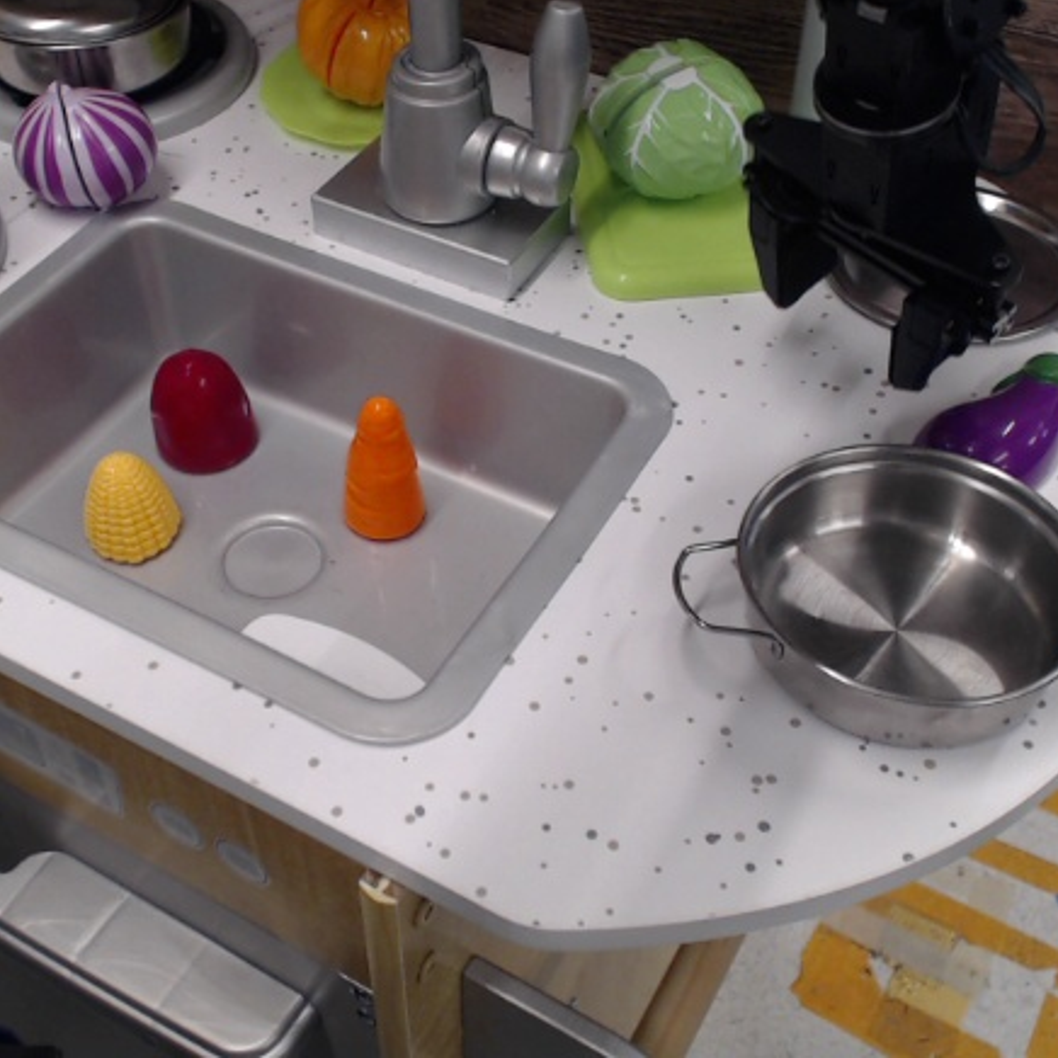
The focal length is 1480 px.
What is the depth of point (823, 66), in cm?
42.2
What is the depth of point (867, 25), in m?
0.391
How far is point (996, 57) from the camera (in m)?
0.420
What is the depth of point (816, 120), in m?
0.473
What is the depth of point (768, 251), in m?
0.498
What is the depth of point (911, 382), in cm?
48.1
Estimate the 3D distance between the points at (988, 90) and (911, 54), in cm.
5.4
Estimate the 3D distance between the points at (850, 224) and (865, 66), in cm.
6.0
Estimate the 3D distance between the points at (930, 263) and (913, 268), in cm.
0.5
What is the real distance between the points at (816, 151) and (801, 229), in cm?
3.4
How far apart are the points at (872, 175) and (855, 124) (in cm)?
2.6
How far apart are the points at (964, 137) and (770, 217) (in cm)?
6.8
